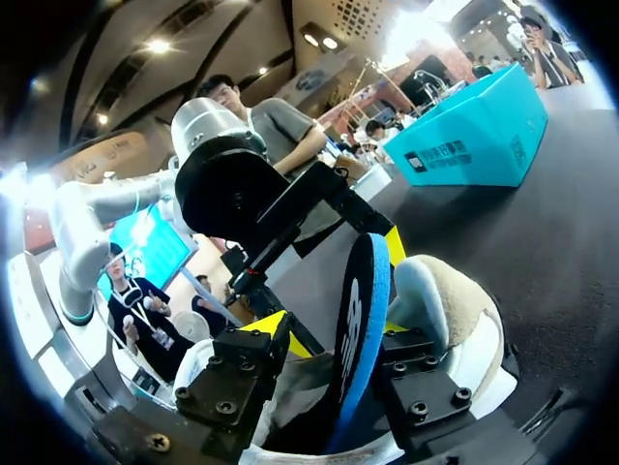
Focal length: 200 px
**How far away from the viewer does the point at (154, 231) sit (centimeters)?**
106.0 cm

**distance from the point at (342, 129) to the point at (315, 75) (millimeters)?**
2082 mm

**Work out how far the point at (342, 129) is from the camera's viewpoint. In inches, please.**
226.1 in

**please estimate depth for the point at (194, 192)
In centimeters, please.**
9.9 cm

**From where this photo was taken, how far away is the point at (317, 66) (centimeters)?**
471.8 cm

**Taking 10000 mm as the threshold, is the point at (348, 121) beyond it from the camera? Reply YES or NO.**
NO

